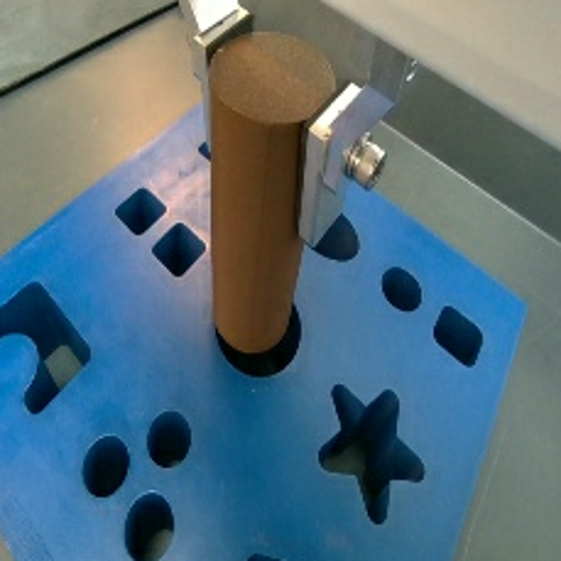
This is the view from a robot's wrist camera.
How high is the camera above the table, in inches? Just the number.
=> 8.4
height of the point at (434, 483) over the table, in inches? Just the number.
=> 2.0
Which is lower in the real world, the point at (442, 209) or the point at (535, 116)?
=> point at (442, 209)
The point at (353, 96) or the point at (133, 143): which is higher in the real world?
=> point at (353, 96)
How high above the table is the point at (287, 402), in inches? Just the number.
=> 2.0
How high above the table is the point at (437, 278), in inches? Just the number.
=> 2.0
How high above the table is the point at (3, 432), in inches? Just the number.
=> 2.0
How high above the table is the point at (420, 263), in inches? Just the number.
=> 2.0
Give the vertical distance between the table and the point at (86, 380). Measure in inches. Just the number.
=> 1.9
